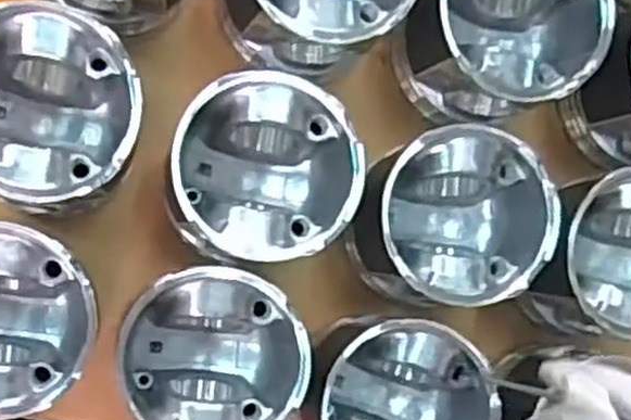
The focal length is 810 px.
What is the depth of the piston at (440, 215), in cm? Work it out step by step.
Opposite edges: (348, 230), (560, 229)
Physical size ≈ 11.8 cm
Size in pixels = √((560 − 348)² + (230 − 229)²) = 212 px
Distance from the camera = focal length × physical size ÷ size in pixels = 810 × 11.8 ÷ 212 = 45.1 cm
